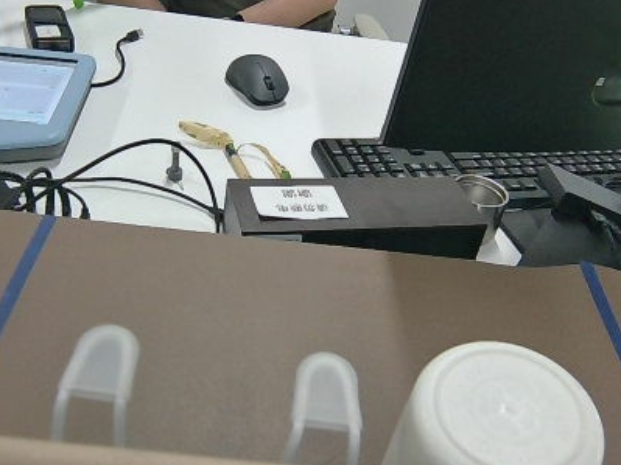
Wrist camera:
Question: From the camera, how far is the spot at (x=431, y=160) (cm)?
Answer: 82.8 cm.

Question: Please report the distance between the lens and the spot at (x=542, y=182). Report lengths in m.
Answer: 0.767 m.

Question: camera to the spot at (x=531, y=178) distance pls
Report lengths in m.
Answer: 0.828 m.

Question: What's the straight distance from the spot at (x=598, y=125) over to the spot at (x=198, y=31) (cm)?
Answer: 64.4 cm.

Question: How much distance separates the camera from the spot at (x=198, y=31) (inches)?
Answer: 42.3 in.

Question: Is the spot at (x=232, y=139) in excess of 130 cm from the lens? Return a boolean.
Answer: False

